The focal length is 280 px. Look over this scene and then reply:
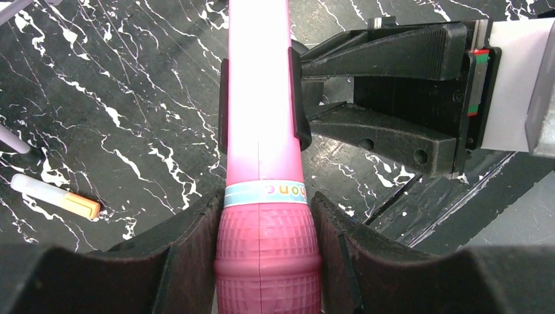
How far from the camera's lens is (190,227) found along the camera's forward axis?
91 mm

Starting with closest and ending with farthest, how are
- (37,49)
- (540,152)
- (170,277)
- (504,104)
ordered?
(170,277) → (540,152) → (504,104) → (37,49)

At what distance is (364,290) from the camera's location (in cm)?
6.5

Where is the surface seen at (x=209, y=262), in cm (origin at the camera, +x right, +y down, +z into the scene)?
(-2.4, 3.9, 10.8)

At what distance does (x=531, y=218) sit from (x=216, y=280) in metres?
0.477

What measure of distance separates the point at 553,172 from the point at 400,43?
0.408 m

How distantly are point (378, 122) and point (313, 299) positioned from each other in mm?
112

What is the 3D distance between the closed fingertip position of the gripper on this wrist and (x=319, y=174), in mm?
243

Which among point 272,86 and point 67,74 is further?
point 67,74

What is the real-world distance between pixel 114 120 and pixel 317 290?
1.182 feet

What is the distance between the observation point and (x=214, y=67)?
1.178 ft

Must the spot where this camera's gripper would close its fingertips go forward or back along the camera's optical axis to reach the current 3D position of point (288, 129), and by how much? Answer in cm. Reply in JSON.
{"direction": "back", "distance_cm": 1.9}

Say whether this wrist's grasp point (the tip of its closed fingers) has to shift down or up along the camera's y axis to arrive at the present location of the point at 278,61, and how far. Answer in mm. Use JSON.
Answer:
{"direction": "up", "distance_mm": 66}

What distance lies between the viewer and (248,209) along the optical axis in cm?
11.5

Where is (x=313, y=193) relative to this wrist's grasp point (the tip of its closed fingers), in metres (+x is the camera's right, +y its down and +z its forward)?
(0.058, 0.028, 0.239)

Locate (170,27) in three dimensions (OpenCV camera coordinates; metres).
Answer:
(-0.127, -0.165, 0.351)

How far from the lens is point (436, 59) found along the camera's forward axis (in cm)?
12.4

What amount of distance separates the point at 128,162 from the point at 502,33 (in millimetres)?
398

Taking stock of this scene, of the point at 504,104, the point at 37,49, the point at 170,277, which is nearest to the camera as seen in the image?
the point at 170,277

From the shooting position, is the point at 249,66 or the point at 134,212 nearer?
the point at 249,66

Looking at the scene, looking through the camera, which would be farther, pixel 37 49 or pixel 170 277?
pixel 37 49

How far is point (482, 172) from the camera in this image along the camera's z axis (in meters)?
0.381

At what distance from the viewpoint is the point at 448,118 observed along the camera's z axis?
0.464 feet

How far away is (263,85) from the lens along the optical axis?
13.3 centimetres

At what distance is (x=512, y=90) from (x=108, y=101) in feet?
1.329

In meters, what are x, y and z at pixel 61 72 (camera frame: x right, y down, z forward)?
(-0.272, -0.112, 0.361)

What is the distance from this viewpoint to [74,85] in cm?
36.4
